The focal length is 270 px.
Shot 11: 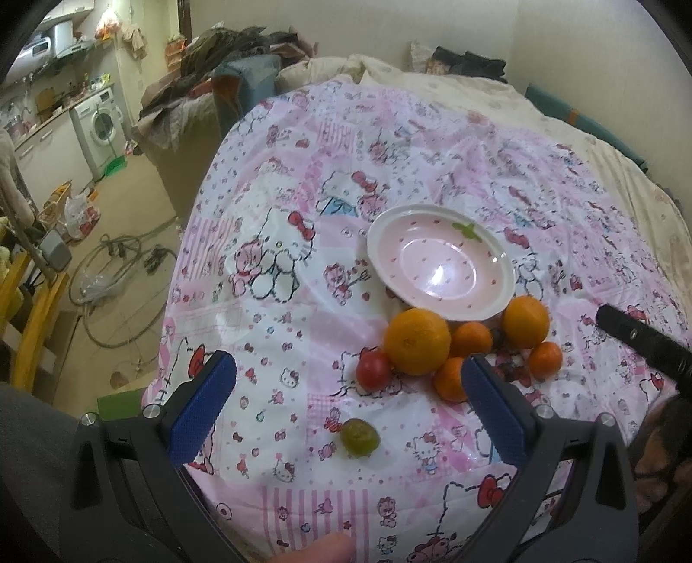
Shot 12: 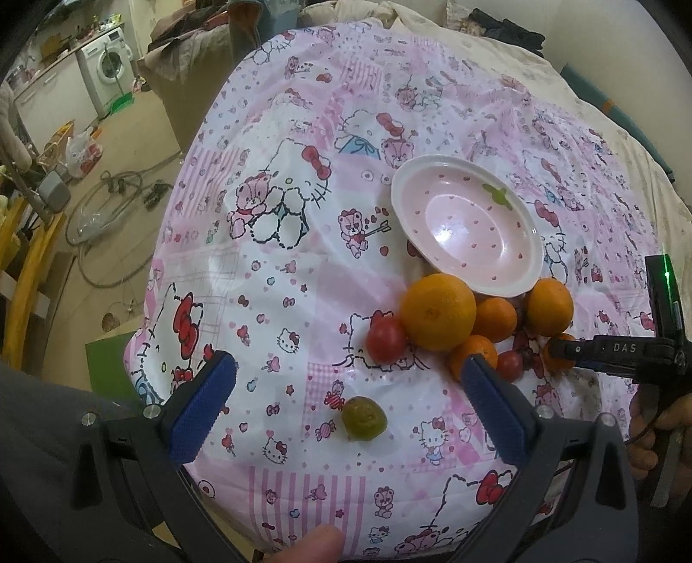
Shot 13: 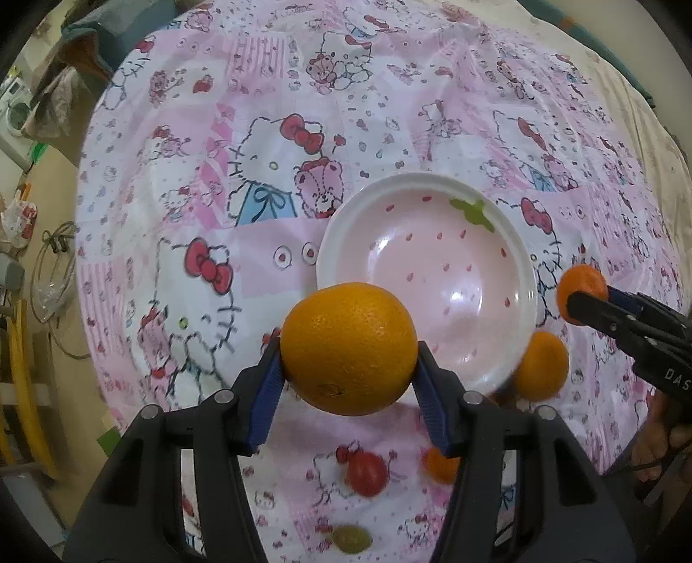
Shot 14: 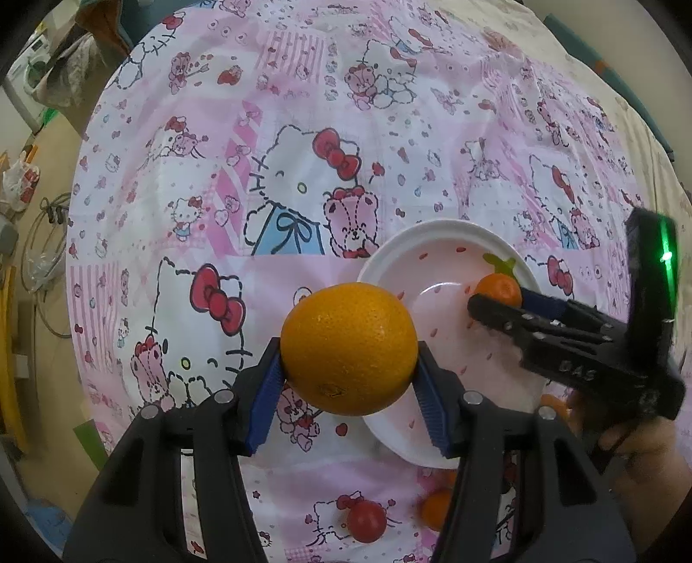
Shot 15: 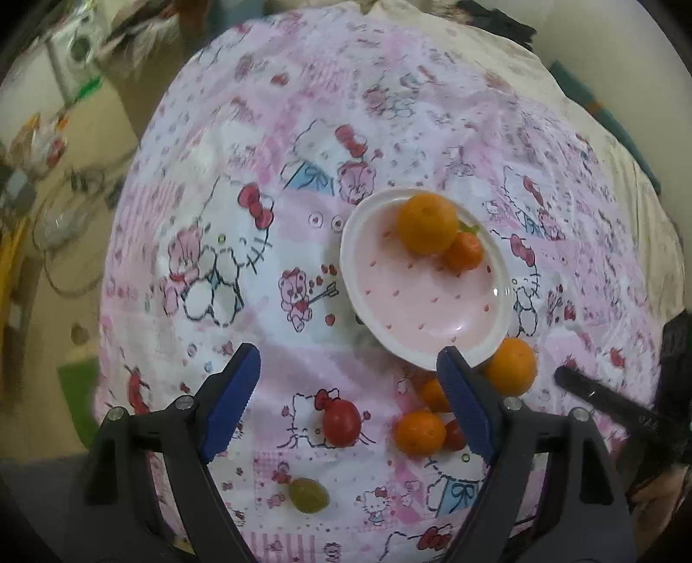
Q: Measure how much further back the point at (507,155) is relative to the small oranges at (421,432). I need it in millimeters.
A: 203 mm
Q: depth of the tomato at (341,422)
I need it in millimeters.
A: 178 mm
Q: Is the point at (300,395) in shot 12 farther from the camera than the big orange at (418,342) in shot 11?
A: no
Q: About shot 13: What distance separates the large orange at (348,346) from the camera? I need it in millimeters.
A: 91 mm
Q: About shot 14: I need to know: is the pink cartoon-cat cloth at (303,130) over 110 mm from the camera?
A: yes
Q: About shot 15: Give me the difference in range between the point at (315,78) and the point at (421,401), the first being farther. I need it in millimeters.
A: 113 mm
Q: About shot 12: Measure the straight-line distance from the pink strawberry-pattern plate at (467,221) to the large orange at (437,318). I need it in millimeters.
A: 163 mm
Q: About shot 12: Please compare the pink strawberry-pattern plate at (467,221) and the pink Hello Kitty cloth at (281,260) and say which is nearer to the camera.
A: the pink Hello Kitty cloth
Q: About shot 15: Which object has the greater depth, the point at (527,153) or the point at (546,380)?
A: the point at (527,153)
